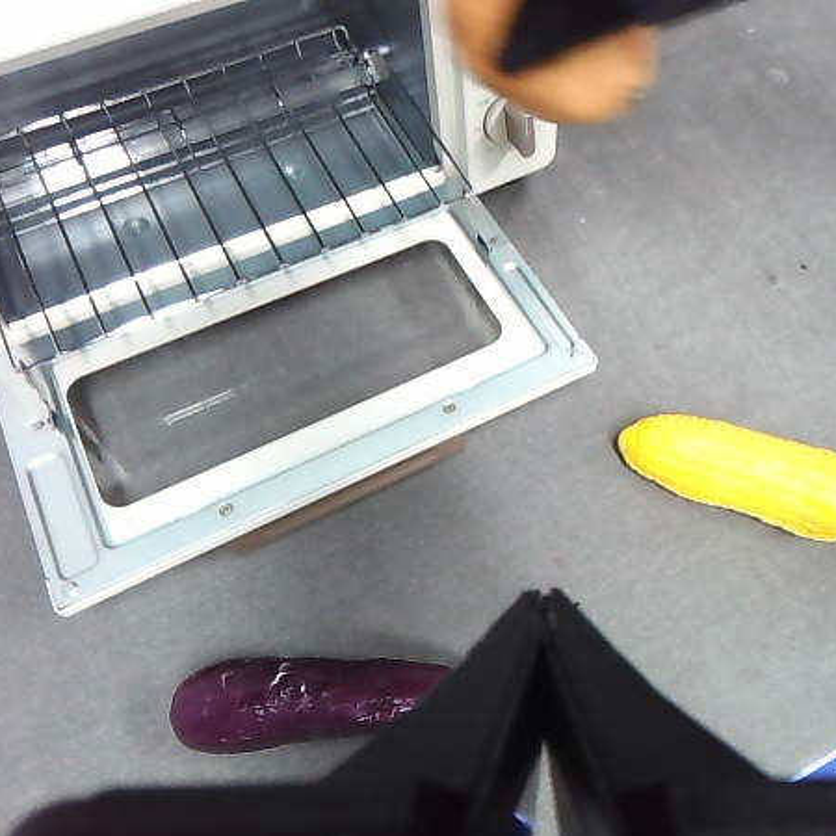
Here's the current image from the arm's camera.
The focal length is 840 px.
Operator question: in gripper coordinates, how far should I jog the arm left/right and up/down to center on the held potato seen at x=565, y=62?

It's 0.6 centimetres right and 9.0 centimetres up in the gripper's frame.

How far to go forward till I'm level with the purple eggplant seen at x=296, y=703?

21.2 centimetres from the fingertips.

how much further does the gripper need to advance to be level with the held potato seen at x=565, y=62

Something like 16.4 centimetres.

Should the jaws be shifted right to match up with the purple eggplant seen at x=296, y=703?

No

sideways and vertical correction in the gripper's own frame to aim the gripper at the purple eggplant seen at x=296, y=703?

It's 11.1 centimetres left and 17.1 centimetres down.

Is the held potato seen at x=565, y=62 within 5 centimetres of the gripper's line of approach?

No

